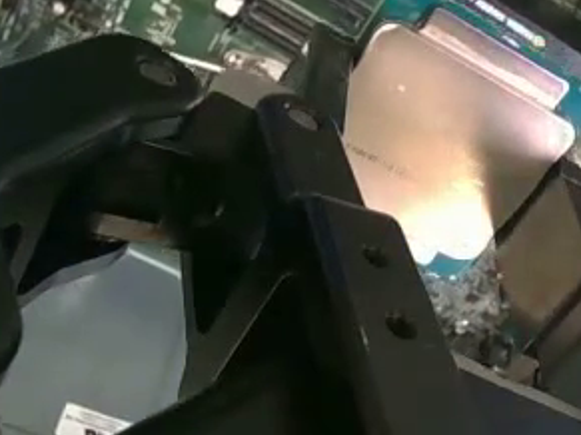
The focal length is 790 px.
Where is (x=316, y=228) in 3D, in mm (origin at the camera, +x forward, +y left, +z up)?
(88, -3, -1)

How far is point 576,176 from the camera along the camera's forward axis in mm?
142

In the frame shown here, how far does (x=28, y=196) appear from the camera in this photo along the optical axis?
8.7 centimetres

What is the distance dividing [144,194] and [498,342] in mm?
359

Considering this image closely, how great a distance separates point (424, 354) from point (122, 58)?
57mm

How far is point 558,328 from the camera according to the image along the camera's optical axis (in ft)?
0.405

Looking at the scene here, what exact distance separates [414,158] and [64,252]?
2.59 inches

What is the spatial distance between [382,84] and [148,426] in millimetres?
80

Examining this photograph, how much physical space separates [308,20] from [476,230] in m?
0.211

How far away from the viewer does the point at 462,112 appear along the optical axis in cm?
13.6

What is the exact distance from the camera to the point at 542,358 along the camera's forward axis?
0.124 metres

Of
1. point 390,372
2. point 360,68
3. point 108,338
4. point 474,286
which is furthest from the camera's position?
point 474,286

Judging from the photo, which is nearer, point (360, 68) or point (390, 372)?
point (390, 372)

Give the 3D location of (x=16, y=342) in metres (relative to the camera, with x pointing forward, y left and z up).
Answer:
(0.069, 0.022, -0.010)

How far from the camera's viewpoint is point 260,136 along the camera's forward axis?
109 millimetres

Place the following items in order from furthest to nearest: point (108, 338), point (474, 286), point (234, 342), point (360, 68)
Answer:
point (474, 286)
point (108, 338)
point (360, 68)
point (234, 342)

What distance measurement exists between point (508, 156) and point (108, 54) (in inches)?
2.84

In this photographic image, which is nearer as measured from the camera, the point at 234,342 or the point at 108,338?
the point at 234,342

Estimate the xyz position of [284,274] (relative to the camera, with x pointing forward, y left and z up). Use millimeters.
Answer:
(92, 0, -6)

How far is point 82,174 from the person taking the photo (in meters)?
0.099

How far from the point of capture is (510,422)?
83mm

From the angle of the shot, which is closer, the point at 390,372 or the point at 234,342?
the point at 390,372

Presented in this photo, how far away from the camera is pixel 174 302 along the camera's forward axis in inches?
16.26
